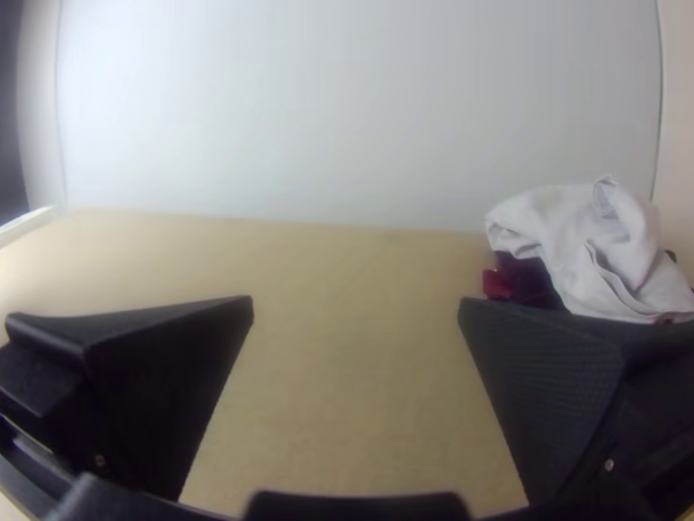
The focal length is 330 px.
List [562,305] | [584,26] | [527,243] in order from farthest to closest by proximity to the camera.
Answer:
1. [584,26]
2. [527,243]
3. [562,305]

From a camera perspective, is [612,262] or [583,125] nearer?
[612,262]

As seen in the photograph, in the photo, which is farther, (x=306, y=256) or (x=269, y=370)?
(x=306, y=256)

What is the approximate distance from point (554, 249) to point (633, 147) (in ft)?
1.750

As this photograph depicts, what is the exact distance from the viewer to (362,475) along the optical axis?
0.607 feet

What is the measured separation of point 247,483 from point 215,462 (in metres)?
0.029

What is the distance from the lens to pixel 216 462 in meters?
0.187

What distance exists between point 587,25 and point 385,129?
504 millimetres

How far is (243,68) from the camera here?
0.610 meters

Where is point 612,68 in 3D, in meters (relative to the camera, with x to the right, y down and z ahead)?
(0.551, -0.377, 0.427)

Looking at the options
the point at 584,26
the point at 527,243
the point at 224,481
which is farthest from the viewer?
the point at 584,26

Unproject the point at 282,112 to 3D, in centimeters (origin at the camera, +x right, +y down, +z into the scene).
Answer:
(-13.8, -30.7, 63.7)

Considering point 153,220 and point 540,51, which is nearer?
point 540,51

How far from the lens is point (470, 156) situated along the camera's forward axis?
1.945ft

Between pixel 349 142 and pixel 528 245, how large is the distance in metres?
0.432

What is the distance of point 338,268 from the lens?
1.468 ft

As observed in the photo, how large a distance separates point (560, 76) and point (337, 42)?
455 millimetres

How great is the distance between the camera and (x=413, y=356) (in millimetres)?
290

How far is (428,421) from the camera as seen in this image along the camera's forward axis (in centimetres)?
22.4

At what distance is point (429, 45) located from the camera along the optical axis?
20.25 inches

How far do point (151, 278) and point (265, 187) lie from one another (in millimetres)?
377

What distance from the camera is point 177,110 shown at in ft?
2.264

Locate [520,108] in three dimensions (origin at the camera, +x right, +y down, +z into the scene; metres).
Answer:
(0.337, -0.285, 0.526)
